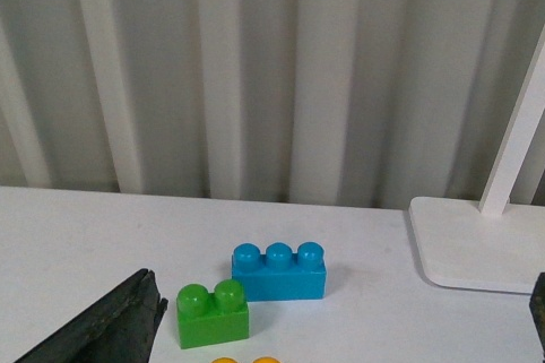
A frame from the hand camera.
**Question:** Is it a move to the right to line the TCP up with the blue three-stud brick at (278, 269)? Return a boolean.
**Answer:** false

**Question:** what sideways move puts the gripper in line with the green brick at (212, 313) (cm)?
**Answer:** 8.7 cm to the left, approximately.

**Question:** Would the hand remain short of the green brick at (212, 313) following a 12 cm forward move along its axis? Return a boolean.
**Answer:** true

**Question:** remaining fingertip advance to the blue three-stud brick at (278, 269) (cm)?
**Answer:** It's 28.8 cm.

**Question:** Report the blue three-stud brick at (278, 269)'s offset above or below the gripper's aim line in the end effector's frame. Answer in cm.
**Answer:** The gripper should go 22.4 cm down.

